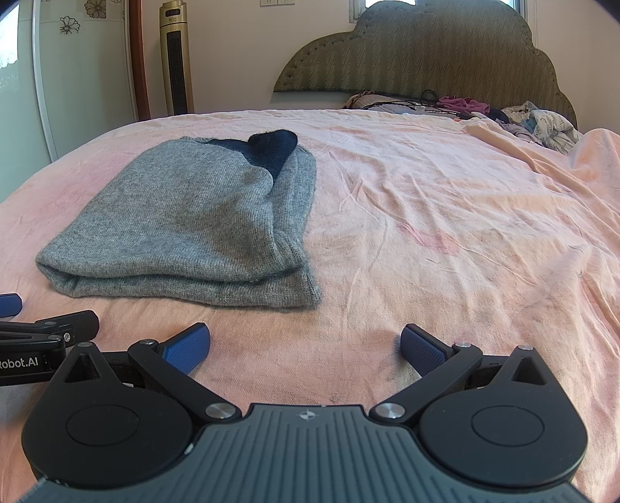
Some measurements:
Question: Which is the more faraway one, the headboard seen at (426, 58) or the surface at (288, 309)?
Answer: headboard seen at (426, 58)

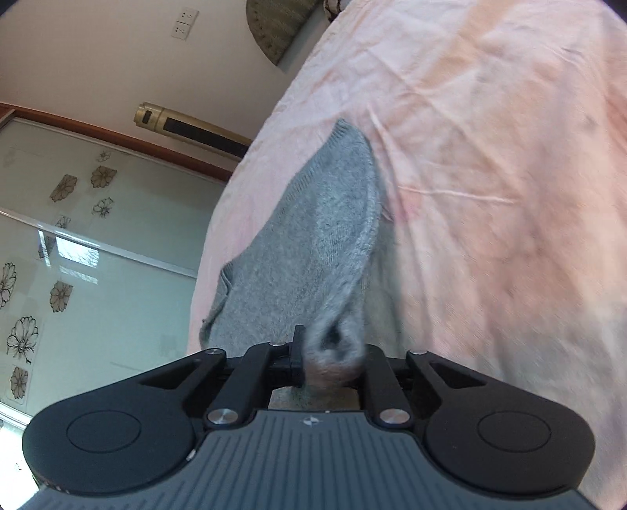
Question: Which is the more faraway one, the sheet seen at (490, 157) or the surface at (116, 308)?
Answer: surface at (116, 308)

